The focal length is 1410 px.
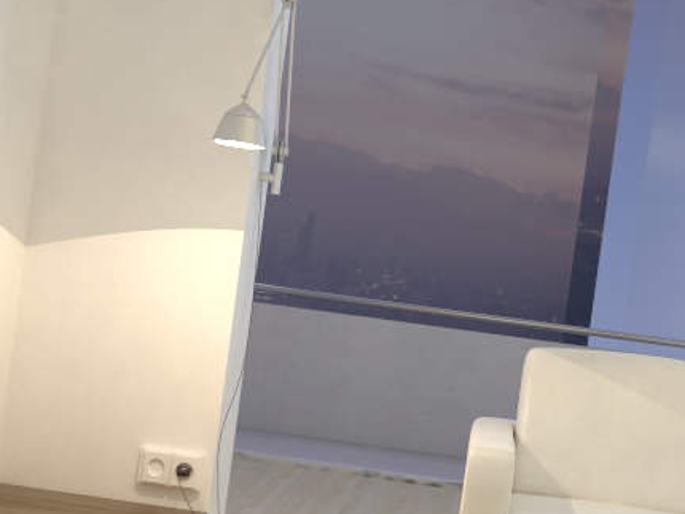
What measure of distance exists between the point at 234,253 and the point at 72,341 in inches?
23.9

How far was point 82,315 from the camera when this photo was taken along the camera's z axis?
15.2 feet

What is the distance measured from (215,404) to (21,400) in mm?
644

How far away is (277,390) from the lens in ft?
27.2

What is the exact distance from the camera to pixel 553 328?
8171 mm

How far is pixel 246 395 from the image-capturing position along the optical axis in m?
8.32

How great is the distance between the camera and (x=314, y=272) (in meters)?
12.4

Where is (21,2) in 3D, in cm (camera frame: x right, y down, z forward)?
(-97, -77, 436)

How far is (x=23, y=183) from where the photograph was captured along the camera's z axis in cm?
457

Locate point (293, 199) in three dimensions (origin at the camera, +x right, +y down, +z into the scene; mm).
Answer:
(-414, -489, 12202)

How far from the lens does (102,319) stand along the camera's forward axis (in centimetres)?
464

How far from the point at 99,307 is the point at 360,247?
8.05 meters

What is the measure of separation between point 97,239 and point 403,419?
389 centimetres

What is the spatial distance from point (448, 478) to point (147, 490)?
2.86 metres

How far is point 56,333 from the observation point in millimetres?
4650

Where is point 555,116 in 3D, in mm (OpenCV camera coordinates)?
(2082, -1367, 13824)

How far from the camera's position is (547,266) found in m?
13.9

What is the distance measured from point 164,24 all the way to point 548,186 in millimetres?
9554
